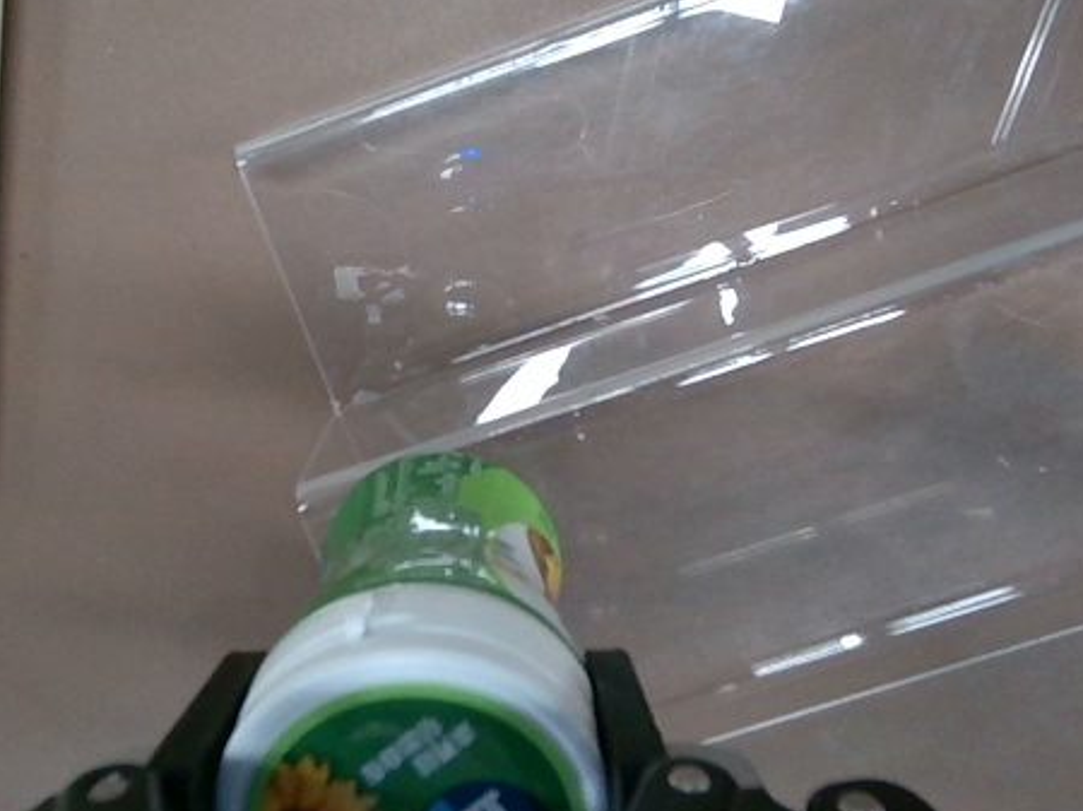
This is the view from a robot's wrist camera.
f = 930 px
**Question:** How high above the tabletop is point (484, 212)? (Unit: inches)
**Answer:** It's 0.0 inches up.

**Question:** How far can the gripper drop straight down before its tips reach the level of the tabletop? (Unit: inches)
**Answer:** The drop is 5.6 inches.

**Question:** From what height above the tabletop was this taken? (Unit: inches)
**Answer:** It's 11.1 inches up.

